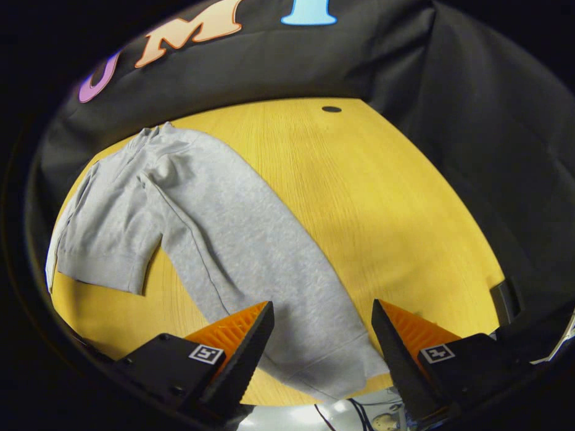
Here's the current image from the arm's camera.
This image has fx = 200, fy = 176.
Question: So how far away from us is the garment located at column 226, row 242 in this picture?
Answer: roughly 19.1 cm

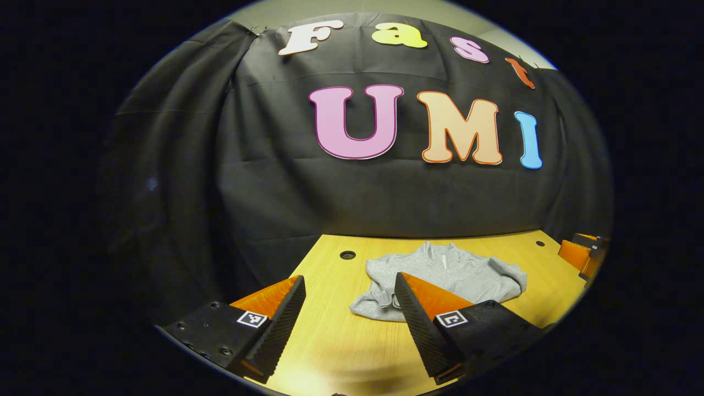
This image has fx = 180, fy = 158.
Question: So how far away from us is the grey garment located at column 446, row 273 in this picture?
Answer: roughly 38.8 cm

